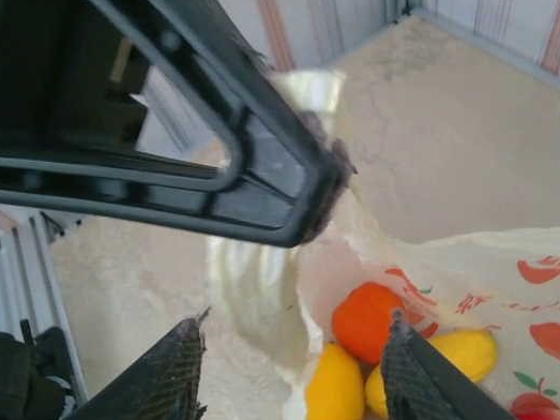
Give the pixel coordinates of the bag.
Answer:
(550, 300)

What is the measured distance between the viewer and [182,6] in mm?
61

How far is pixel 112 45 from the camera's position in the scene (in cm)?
9.5

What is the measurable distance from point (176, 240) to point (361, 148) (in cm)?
28.5

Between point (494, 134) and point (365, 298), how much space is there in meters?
0.301

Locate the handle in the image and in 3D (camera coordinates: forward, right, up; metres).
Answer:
[309,86], at (0.065, 0.005, 0.019)

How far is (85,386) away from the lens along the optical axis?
0.496 meters

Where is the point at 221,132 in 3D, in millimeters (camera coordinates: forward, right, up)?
(64, -9, 12)

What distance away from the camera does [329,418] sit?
0.366m

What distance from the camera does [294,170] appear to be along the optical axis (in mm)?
63

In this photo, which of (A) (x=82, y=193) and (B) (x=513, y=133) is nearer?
(A) (x=82, y=193)

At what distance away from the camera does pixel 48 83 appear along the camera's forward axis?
0.084 m

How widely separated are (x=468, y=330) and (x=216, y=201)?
37.3 centimetres

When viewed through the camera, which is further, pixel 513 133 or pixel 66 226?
pixel 66 226

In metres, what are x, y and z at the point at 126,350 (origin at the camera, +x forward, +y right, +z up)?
(0.507, -0.181, -0.167)

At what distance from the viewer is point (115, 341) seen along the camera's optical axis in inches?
20.42

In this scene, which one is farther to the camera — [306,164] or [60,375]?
[60,375]

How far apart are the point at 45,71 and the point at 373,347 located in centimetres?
36.5

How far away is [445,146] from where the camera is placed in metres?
0.549
